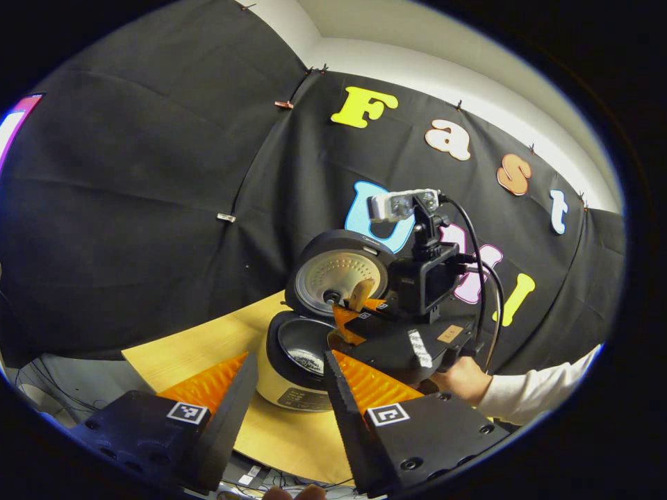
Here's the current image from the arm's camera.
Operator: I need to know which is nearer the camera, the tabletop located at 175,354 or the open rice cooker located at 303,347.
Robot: the tabletop
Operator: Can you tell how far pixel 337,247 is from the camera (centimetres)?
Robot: 42.5 centimetres
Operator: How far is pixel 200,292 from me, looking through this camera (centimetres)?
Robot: 96.2 centimetres
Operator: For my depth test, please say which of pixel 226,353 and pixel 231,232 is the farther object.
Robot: pixel 231,232
